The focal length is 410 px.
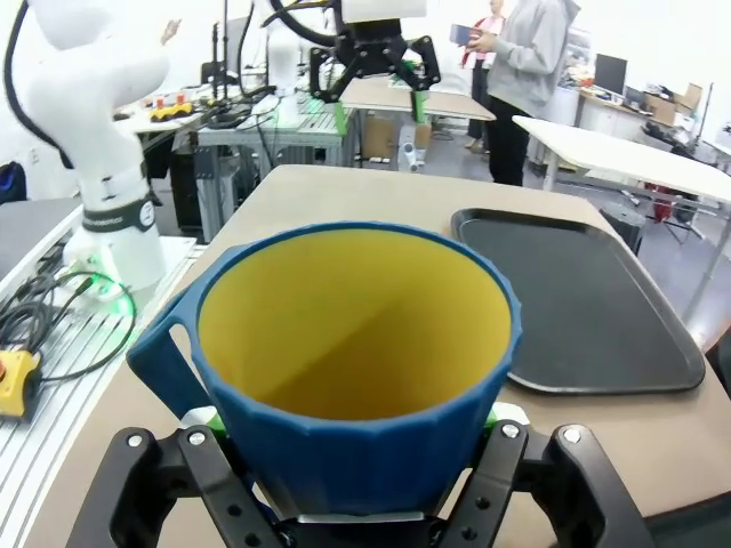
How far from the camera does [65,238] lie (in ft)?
2.223

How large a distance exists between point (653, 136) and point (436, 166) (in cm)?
199.7

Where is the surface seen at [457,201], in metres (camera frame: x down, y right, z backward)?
(-0.132, 0.143, -0.635)

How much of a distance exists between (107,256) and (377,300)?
582mm

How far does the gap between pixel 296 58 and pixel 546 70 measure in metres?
0.992

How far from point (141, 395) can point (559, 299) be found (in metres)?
0.425

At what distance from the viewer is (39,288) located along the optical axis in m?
0.520

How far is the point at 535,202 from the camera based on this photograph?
66.7cm

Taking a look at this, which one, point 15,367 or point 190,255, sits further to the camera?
point 190,255

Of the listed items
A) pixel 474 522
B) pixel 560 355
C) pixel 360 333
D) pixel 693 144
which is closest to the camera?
pixel 474 522

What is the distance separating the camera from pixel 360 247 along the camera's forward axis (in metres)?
0.125

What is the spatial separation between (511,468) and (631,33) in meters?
4.787

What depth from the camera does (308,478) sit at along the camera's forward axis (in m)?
0.075

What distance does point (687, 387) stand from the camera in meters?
0.301

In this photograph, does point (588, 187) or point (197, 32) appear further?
point (197, 32)

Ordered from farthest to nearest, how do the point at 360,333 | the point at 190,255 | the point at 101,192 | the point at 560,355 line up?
the point at 190,255, the point at 101,192, the point at 560,355, the point at 360,333

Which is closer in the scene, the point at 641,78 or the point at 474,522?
the point at 474,522

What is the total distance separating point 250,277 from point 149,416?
0.767 feet

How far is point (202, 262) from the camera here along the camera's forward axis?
1.487 ft

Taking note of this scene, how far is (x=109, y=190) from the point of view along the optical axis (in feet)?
1.664

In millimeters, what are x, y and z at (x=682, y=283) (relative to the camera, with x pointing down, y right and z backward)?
(-7, 2007, -2077)

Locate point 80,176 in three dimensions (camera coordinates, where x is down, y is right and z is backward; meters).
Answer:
(-0.161, -0.426, -0.493)

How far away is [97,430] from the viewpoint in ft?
0.837
